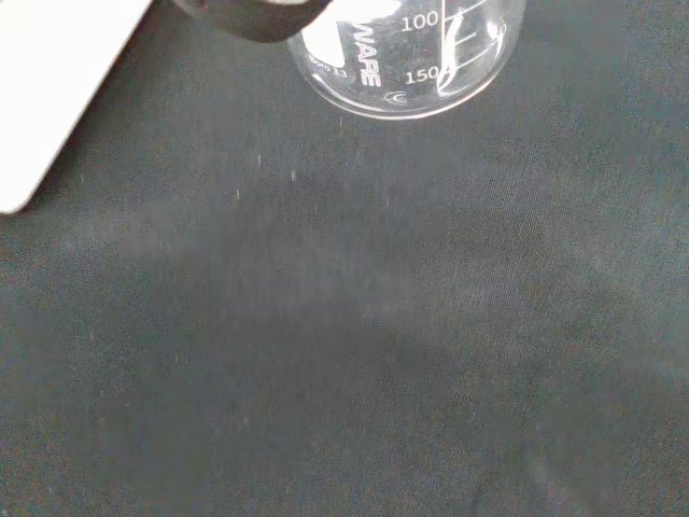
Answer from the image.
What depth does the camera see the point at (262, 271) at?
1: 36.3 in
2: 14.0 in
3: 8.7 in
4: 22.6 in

3

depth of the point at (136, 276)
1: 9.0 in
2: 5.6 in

1

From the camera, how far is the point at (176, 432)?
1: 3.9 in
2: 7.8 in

2

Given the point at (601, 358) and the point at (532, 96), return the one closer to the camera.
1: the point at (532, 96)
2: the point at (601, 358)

2

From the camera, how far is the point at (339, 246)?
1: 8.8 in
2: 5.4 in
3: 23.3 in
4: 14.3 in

1

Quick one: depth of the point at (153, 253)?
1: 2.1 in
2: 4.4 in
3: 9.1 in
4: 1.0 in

3

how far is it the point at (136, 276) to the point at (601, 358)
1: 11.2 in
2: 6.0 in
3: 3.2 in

2

